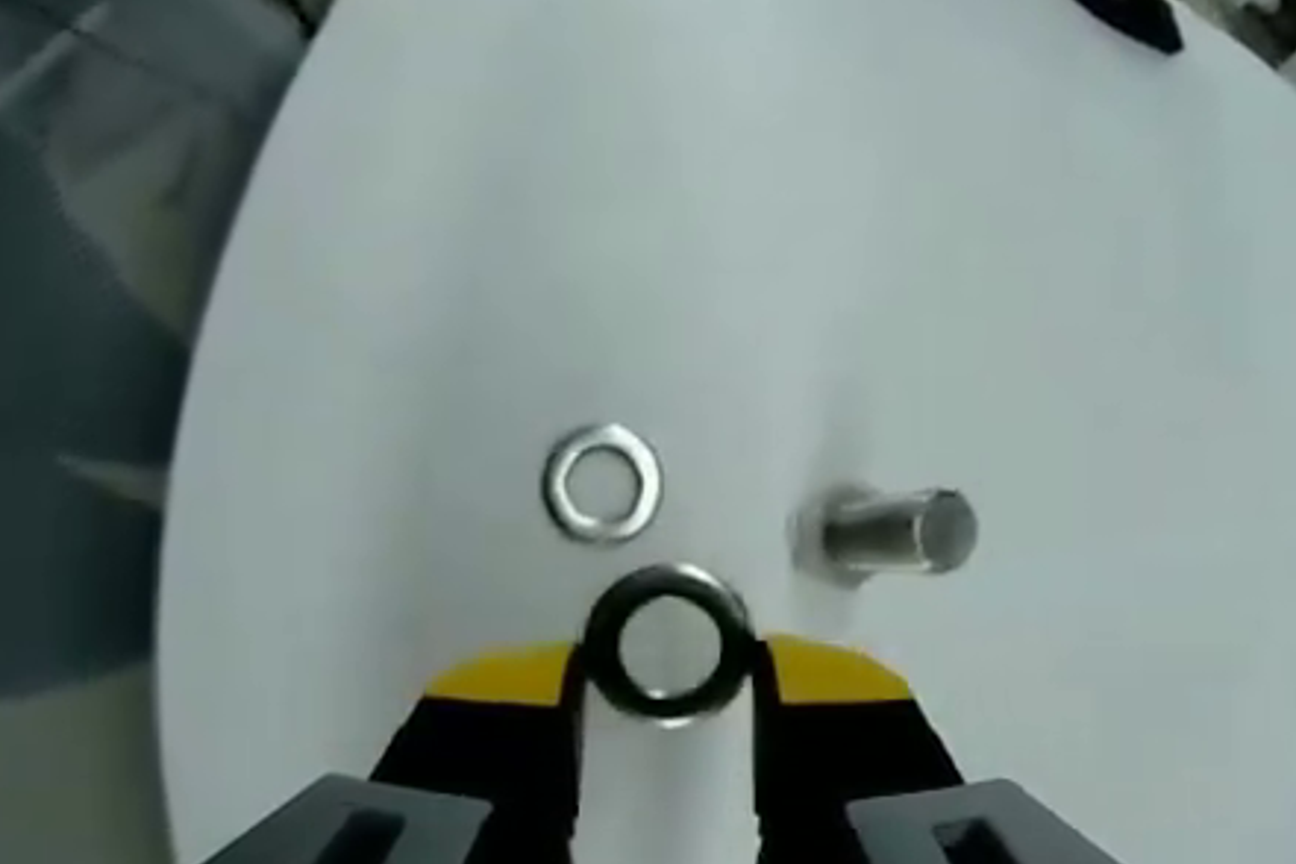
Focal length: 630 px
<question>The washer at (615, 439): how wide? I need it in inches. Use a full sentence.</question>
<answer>The real-world width of the washer at (615, 439) is close to 1.3in.</answer>
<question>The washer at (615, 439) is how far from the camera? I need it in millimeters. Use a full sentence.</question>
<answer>In camera coordinates, the washer at (615, 439) has a depth of 184mm.</answer>
